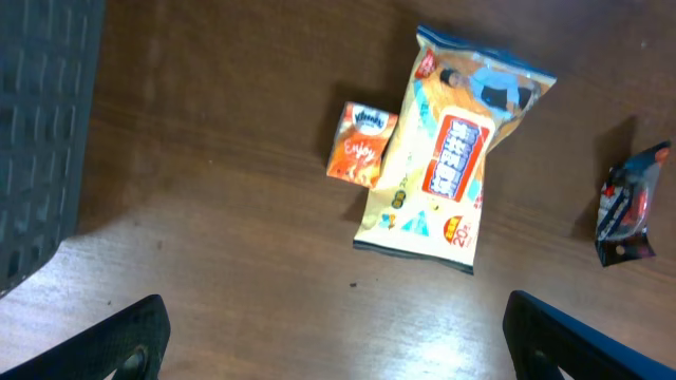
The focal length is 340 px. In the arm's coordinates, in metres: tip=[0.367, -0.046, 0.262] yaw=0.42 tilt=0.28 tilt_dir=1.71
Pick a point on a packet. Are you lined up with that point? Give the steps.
Packet: pixel (472, 90)
Going straight down, the gripper lands at: (318, 174)
Offset right in the image ≈ 0.138 m
Offset up in the image ≈ 0.083 m
Image right, in the arm's axes = (cos(yaw), sin(yaw)) = (cos(0.42), sin(0.42)) = (0.913, 0.408)
Image up, in the arm's axes = (-sin(yaw), cos(yaw)) = (-0.408, 0.913)
Move = offset right × image right + offset up × image up = 0.138 × (0.913, 0.408) + 0.083 × (-0.408, 0.913) = (0.092, 0.132) m
New position = tip + move = (0.367, -0.046) + (0.092, 0.132) = (0.459, 0.086) m
Length of the move = √(0.092² + 0.132²) = 0.161 m
Lined up (within 0.02 m)? 0.161 ≥ 0.02, so no
